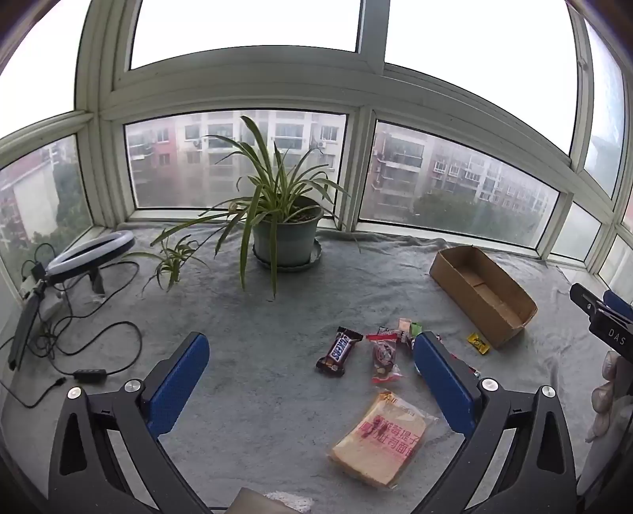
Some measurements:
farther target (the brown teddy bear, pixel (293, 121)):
not in this picture
camera depth of the bagged toast slice:
21.4 cm
the potted spider plant distance to camera:
42.8 cm
